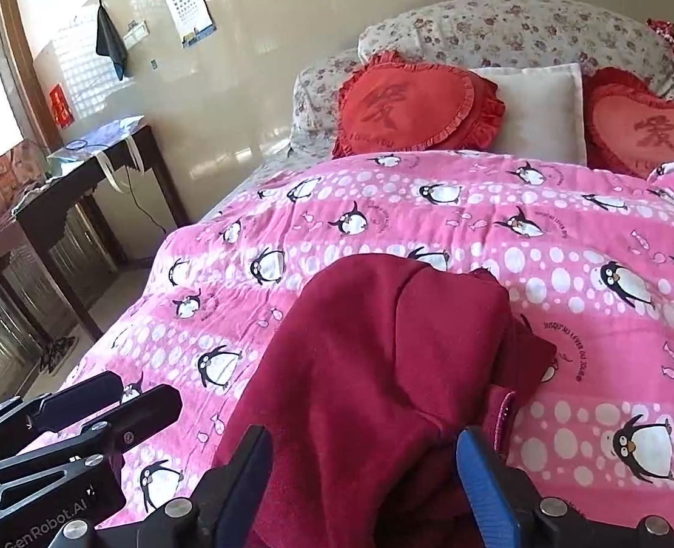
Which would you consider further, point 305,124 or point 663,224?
point 305,124

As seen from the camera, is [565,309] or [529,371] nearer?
[529,371]

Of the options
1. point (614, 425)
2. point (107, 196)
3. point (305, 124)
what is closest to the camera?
point (614, 425)

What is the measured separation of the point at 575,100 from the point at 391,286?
2.536ft

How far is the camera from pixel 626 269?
10.09 inches

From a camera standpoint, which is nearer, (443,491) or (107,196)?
(443,491)

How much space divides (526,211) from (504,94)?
20.50 inches

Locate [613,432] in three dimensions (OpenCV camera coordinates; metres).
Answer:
(0.190, 0.100, 0.187)

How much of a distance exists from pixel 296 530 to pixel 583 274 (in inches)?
11.37

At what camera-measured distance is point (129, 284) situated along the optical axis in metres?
2.113

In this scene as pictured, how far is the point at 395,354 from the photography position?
0.243 m

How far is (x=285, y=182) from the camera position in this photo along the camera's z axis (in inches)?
31.37

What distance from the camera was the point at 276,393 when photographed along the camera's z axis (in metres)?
0.238

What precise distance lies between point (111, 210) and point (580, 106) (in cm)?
241.2

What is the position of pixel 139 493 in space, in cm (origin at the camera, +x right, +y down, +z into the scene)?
(-18.3, 18.7, 26.1)

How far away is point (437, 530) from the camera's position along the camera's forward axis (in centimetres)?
14.4

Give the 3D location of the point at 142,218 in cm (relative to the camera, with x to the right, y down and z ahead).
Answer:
(-115.0, -36.7, 200.4)

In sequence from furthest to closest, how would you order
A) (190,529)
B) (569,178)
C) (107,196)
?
(107,196)
(569,178)
(190,529)

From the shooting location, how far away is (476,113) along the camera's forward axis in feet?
2.245

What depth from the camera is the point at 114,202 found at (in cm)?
200.9

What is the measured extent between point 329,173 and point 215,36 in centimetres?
125.0

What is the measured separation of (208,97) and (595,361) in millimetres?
1692

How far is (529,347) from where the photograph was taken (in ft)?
0.791
